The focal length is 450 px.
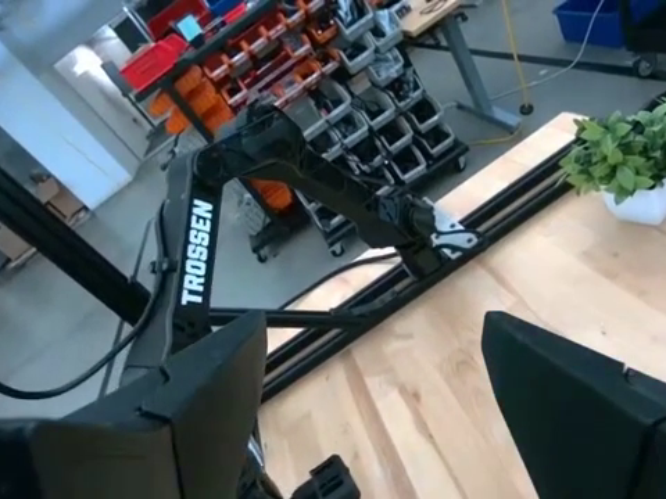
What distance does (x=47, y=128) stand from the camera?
478.2 centimetres

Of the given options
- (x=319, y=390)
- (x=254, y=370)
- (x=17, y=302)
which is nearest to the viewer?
(x=254, y=370)

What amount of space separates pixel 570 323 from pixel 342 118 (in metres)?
1.874

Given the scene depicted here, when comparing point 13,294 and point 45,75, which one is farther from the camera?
point 13,294

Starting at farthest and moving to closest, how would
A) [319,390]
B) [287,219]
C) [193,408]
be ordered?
[287,219]
[319,390]
[193,408]

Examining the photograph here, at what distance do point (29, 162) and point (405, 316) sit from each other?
18.679ft

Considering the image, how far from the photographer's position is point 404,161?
238.6cm

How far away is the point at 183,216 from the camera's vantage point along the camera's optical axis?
377 millimetres

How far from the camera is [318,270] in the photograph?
2.387 meters

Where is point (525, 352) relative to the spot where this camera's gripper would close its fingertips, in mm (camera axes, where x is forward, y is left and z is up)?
(-23, -27, 0)

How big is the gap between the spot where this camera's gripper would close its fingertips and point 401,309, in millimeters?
608

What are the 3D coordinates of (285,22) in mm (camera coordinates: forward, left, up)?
(2013, 216, 1019)

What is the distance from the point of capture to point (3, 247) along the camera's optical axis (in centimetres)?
551.6

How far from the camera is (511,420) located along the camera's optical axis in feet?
0.304

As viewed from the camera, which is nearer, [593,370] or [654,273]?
[593,370]

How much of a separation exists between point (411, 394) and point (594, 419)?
0.545 m

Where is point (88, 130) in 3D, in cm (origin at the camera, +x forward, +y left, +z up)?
(488.1, 269.1, 130.3)

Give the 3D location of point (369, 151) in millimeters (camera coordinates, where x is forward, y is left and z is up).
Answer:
(2324, -189, 504)

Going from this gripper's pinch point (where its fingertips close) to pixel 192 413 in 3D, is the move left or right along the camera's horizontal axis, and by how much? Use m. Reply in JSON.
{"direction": "left", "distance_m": 0.030}

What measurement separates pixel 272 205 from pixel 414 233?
223.3 centimetres

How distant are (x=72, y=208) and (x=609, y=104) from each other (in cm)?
557.2

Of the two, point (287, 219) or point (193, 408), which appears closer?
point (193, 408)

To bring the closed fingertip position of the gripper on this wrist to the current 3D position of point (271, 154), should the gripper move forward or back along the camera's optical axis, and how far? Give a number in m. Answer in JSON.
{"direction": "forward", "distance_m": 0.333}

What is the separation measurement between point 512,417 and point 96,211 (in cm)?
627.1

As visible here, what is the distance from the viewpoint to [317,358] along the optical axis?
0.715 m

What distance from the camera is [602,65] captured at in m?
2.374

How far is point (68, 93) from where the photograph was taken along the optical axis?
15.496ft
